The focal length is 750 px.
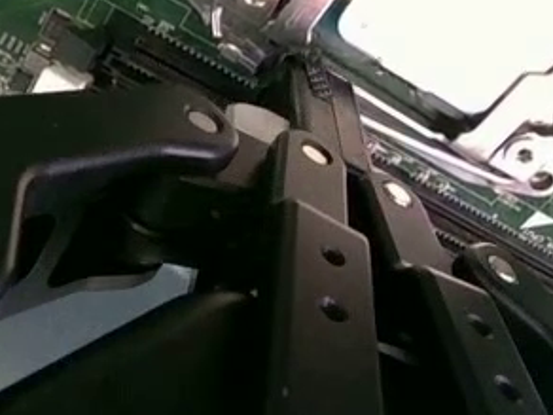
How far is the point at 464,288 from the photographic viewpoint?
0.345 feet

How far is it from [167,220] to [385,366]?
3.7 centimetres

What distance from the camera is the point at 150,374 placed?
0.076m

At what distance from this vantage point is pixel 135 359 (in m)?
0.077

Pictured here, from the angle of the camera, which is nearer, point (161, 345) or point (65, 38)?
point (161, 345)

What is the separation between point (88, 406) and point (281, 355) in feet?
0.063

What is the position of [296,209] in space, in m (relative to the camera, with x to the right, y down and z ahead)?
(0.003, 0.000, 0.101)

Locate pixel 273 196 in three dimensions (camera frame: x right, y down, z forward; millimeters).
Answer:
(0, -2, 106)

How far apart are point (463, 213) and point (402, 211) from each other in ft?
0.219

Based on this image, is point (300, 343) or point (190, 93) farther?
point (190, 93)

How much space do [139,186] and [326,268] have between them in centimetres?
3.1

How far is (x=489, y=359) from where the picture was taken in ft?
0.301

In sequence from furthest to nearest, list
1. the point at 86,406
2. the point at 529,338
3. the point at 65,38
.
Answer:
the point at 65,38 > the point at 529,338 > the point at 86,406

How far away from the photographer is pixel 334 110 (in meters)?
0.144

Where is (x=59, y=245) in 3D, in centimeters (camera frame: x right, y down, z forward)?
(-2.9, 0.5, 10.0)

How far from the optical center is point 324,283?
90mm

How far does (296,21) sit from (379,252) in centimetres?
5.8

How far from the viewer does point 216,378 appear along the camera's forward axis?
0.263ft

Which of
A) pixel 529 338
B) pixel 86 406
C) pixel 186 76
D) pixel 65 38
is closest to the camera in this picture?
pixel 86 406

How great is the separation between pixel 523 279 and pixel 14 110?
8.3cm

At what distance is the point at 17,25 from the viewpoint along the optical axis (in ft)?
0.515

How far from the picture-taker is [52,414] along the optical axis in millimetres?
67

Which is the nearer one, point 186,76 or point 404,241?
point 404,241
